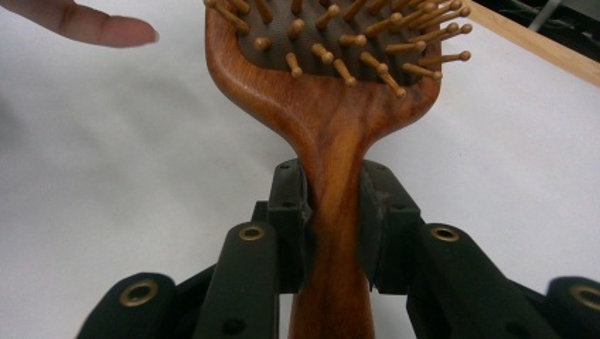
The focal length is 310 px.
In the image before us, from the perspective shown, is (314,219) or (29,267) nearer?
(314,219)

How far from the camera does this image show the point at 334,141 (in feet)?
0.26

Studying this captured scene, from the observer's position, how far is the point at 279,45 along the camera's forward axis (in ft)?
0.27

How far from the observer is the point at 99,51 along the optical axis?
0.25 meters

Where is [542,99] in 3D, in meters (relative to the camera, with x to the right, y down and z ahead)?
(0.225, -0.065, 0.283)

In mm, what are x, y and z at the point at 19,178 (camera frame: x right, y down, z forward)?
(-169, 6, 184)

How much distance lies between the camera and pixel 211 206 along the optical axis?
187mm

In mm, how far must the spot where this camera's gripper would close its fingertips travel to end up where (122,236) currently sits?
127

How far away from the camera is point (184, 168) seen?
20.0 centimetres

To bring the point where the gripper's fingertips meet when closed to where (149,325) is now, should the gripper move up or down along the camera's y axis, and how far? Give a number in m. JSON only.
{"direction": "down", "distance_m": 0.018}

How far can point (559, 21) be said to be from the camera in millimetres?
1525

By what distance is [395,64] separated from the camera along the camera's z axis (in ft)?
0.28

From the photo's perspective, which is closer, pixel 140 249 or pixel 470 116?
pixel 140 249

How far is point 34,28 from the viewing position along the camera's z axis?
0.852 ft

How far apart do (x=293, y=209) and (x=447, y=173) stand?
191 millimetres

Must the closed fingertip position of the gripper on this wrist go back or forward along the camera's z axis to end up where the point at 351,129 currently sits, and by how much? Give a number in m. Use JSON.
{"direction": "back", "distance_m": 0.032}

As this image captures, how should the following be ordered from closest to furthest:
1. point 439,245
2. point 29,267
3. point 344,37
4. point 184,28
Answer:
point 439,245, point 344,37, point 29,267, point 184,28

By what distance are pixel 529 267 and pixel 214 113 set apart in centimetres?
23.2

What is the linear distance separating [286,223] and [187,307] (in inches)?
1.02

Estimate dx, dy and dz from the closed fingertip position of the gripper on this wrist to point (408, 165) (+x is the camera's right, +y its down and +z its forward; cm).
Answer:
(6.9, -0.9, 10.9)

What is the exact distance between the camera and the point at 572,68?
354mm

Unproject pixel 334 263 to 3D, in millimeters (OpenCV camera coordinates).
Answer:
(9, 24, 78)

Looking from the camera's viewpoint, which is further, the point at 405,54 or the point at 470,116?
the point at 470,116

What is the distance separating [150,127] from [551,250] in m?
0.28

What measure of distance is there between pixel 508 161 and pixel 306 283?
0.23 m

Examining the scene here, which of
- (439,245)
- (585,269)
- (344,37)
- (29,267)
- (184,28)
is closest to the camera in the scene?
(439,245)
